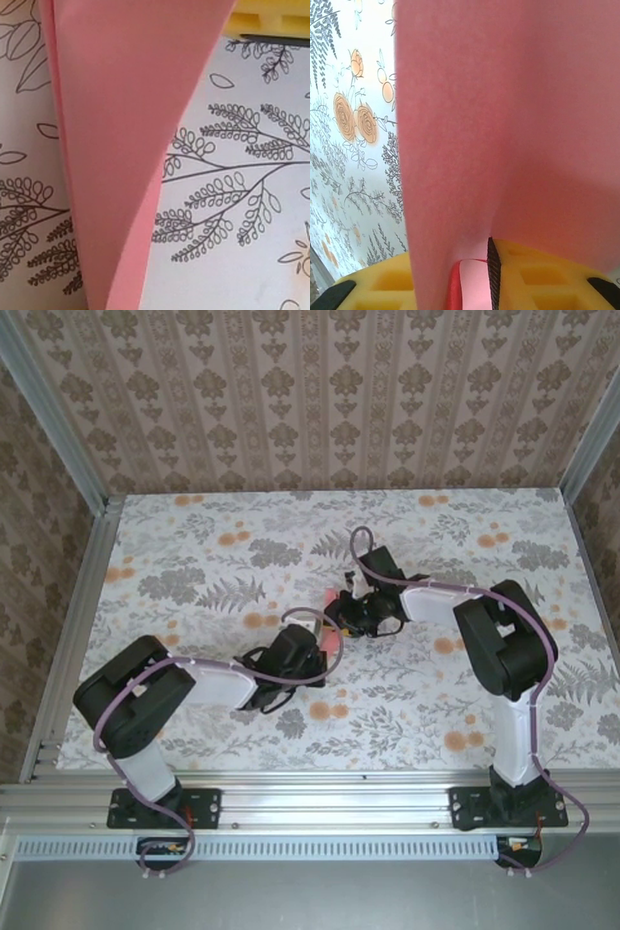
> Camera-to-pink paper located at (x=120, y=105) range (cm)? Roughly is fine.
9 cm.
> Which one is more in the foreground, pixel (x=22, y=57) or pixel (x=267, y=107)?
Pixel (x=22, y=57).
> Depth of pixel (x=284, y=151) from the viewer (cm)? Roughly is fine.
13 cm.
> Please compute the straight-line distance between the pink paper located at (x=120, y=105) and pixel (x=267, y=107). Measure in cm. Roughly is fine.
6 cm.
> Depth estimate for pixel (x=27, y=83), please. Measure in cm. Roughly is fine.
10 cm.
